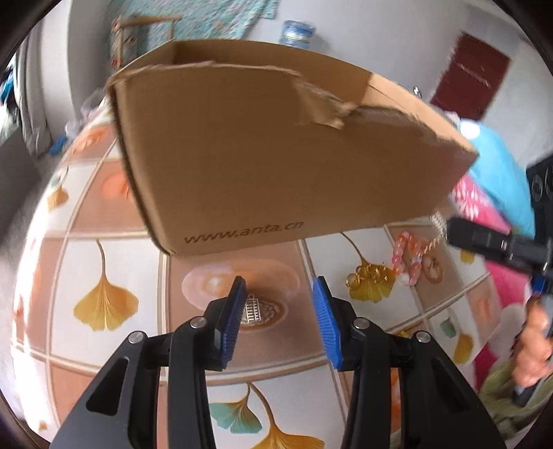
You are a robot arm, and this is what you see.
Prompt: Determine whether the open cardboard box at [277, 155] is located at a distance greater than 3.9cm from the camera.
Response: yes

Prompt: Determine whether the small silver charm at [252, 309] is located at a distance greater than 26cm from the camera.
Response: no

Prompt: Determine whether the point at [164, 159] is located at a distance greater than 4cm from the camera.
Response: yes

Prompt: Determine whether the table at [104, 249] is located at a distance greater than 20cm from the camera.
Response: no

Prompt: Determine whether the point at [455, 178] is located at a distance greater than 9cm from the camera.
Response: yes

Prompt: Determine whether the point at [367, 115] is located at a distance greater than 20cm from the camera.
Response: no

